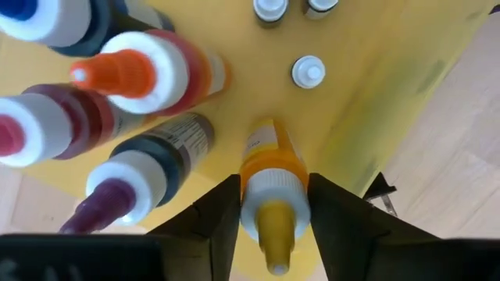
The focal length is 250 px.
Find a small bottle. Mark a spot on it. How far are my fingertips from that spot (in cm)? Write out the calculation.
Where the fingertips would meet: at (275, 187), depth ≈ 11.0 cm
Small bottle: at (273, 172), depth ≈ 9.6 cm
Forward = object depth - fingertip depth = 9.6 - 11.0 = -1.4 cm
Right of the fingertips ≈ -0.2 cm
Down from the fingertips ≈ -0.8 cm
Distance = √(forward² + right² + down²) = √((-1.4)² + (-0.2)² + (-0.8)²) = 1.6 cm
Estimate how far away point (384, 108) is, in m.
0.18
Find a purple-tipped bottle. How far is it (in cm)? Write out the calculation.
Location: (110, 203)
Edge pixels: (85, 199), (110, 223)
Size in the image = √((110 - 85)² + (223 - 199)²) = 35 px
Physical size ≈ 1.1 cm
Depth = focal length × physical size / size in the image = 250 × 1.1 / 35 = 7.9 cm
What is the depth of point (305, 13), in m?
0.16
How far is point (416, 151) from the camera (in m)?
0.19
